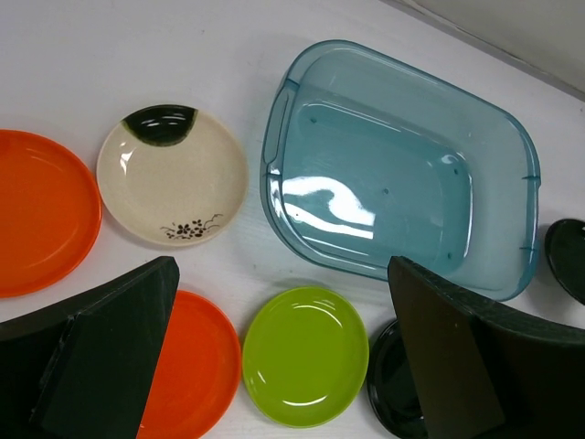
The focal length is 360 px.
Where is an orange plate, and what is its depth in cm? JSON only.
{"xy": [49, 196], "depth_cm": 33.5}
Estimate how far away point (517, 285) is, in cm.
43.4
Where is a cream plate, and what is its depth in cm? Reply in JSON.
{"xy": [174, 168], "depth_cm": 38.2}
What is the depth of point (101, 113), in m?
0.367
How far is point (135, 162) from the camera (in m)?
0.368
